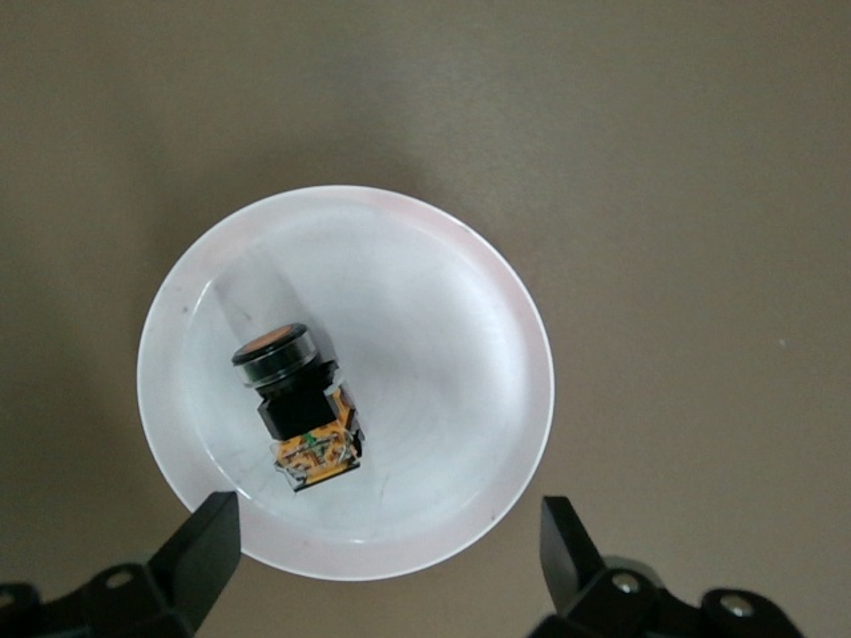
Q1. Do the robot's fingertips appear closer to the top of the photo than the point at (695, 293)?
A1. no

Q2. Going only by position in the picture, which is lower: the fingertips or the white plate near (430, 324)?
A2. the fingertips

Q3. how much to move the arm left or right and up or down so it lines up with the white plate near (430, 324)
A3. 0.01 m to the right and 0.05 m up

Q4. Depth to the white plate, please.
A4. 0.24 m

